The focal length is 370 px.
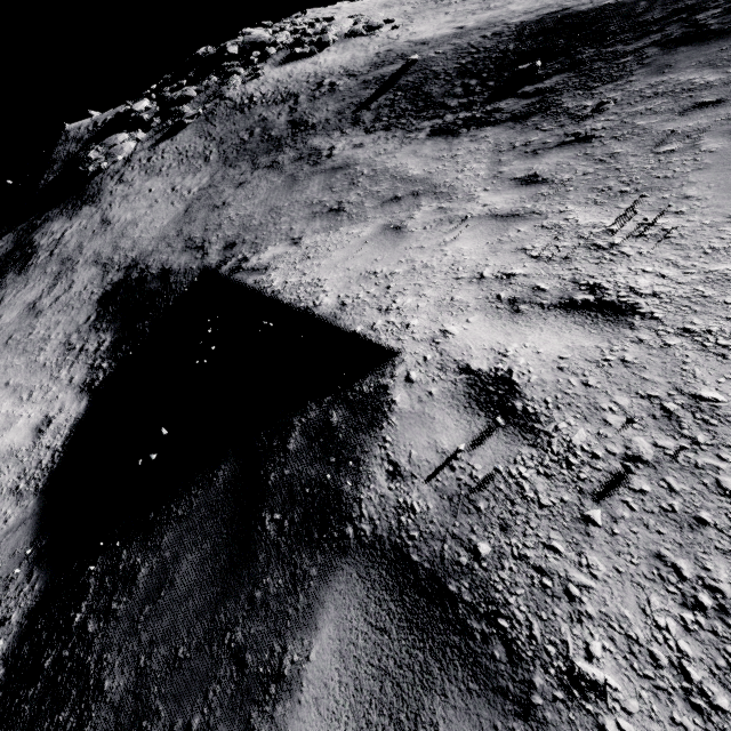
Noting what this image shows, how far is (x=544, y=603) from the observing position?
147 cm

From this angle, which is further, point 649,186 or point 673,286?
point 649,186

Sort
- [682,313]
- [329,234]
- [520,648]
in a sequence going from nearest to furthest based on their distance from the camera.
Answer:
[520,648], [682,313], [329,234]

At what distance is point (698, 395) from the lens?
1842mm

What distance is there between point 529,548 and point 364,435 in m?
1.16

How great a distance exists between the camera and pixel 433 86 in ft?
35.0

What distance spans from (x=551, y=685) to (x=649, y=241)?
127 inches

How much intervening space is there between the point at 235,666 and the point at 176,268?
896 cm

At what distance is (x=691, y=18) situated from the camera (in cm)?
636

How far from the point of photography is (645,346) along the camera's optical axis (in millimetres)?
2133

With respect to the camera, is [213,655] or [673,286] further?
[673,286]

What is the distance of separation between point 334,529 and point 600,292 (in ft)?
8.05

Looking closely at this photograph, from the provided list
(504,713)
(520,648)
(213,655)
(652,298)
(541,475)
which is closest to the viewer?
(504,713)

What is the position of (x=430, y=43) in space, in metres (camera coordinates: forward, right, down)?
(13.42, 2.37, -11.81)

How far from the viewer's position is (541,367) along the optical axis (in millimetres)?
2271

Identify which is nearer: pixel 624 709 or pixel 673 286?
pixel 624 709

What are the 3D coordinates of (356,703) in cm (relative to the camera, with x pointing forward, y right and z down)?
(150, -4, 139)

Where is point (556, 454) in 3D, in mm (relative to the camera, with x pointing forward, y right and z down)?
(1871, 979, 453)

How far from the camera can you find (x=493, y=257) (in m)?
3.59

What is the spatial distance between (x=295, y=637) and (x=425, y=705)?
0.69 metres

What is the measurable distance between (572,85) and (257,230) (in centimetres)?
691

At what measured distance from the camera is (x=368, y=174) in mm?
7715

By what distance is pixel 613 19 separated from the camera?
26.8 feet
